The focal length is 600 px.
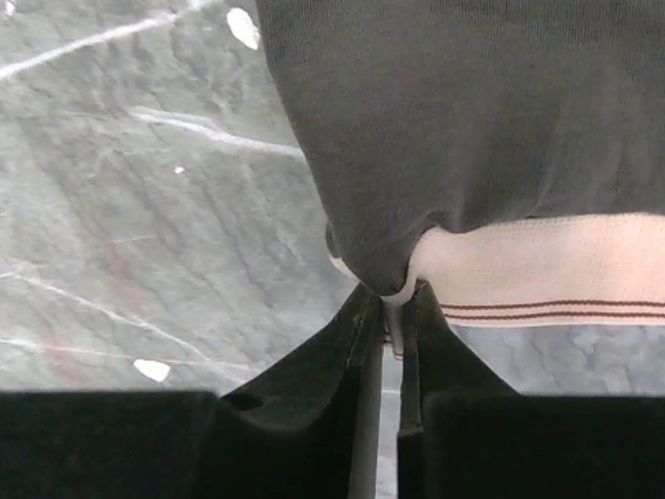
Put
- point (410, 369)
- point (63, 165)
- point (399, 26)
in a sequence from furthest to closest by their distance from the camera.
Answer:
point (63, 165) > point (399, 26) > point (410, 369)

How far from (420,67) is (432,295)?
4.9cm

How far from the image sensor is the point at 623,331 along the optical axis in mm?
156

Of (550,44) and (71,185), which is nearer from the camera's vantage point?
(550,44)

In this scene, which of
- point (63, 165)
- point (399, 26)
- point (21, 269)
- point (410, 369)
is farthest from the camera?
point (21, 269)

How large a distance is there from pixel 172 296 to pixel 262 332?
2.6cm

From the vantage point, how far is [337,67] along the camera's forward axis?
0.120 metres

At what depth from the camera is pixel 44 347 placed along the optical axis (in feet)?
0.603

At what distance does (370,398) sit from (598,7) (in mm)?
85

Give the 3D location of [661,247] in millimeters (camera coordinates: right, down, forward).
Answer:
(80, 0, 136)

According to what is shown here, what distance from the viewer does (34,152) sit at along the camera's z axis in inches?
5.74

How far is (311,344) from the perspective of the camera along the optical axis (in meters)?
0.102

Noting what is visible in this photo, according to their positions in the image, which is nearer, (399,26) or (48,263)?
(399,26)

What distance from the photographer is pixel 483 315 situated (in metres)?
0.155

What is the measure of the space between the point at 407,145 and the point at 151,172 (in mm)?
61

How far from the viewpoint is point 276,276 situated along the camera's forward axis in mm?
159

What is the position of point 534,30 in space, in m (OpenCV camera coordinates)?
(0.040, -0.043, 0.111)

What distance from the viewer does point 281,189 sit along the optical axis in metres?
0.143

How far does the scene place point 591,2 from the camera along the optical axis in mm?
106

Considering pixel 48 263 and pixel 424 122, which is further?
pixel 48 263

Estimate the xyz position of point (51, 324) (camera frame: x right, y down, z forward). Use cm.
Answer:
(-7.7, 2.0, 17.8)

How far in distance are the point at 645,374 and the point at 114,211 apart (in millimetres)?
151

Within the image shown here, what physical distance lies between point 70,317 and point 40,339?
0.047ft
